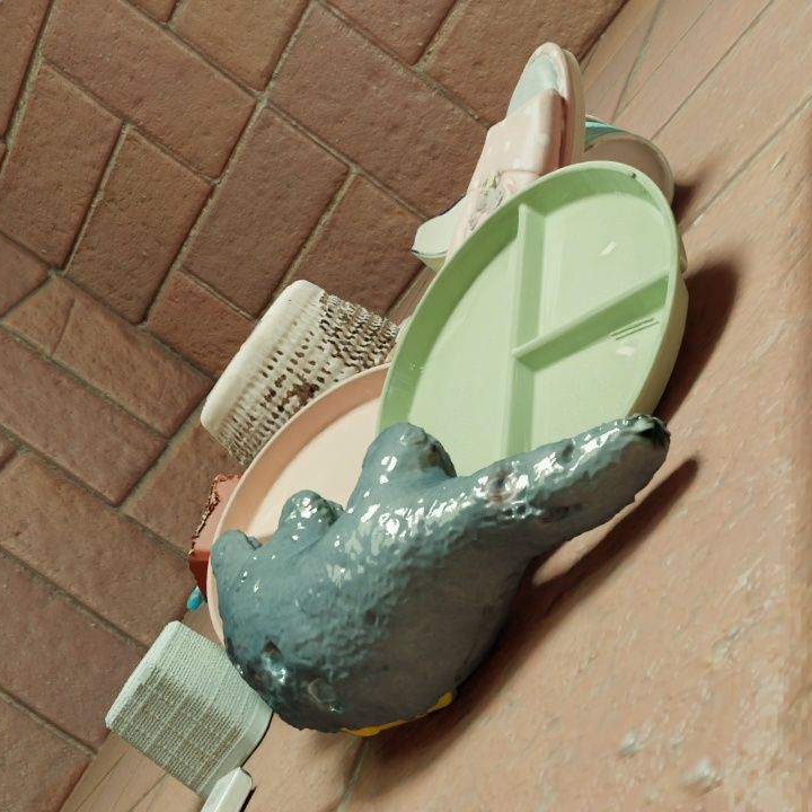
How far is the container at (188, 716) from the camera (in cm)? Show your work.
Endpoints: (128, 677), (252, 790)
True size: about 14.0 cm
Size in pixels = sqrt((252 - 128)^2 + (790 - 677)^2) = 168 px
Focal length: about 1030 px
Depth = focal length * true size / size in pixels = 1030 * 14.0 / 168 = 85.8 cm
